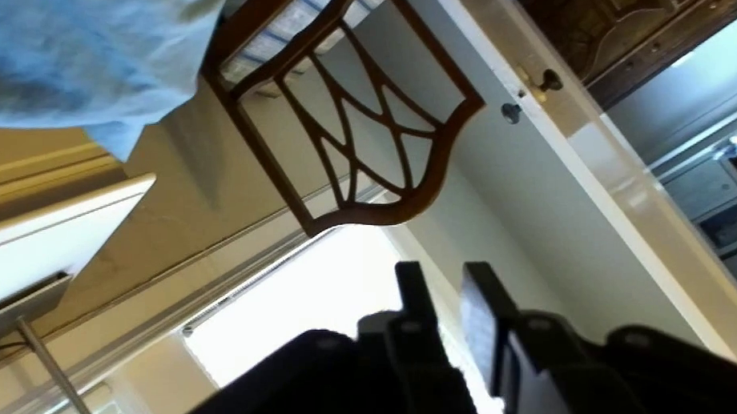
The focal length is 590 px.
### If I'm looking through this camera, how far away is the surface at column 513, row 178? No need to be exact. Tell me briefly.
1.8 metres.

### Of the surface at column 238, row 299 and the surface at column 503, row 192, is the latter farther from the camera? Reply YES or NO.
YES

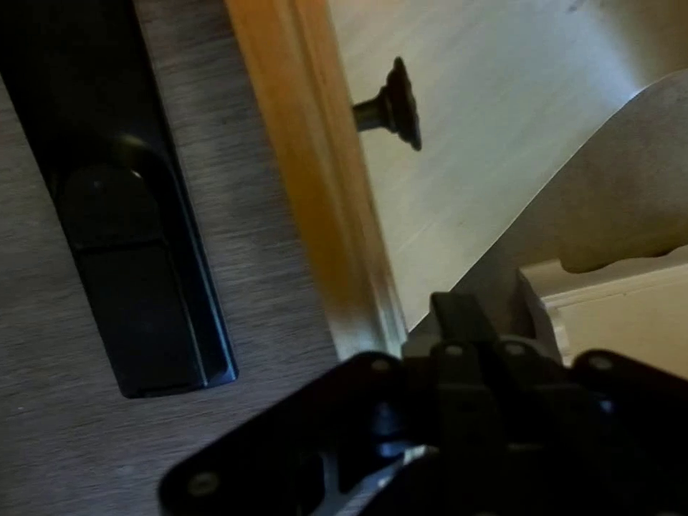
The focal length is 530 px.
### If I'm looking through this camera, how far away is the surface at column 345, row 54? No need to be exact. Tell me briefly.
0.4 metres.

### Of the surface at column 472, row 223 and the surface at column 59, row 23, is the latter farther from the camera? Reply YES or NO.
NO

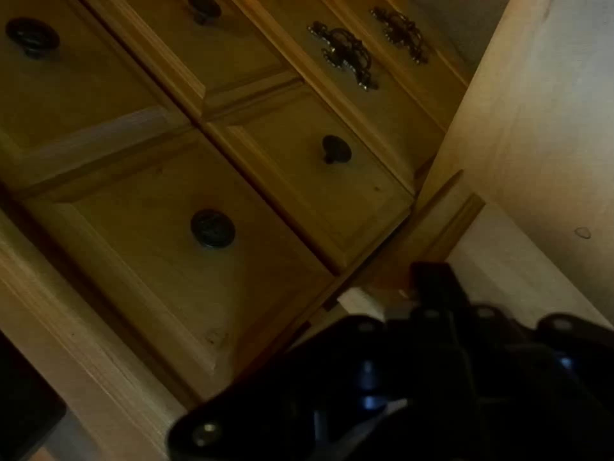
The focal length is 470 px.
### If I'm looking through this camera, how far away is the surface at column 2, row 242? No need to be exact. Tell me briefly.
0.3 metres.

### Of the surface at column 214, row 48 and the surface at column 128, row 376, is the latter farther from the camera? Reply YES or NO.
NO

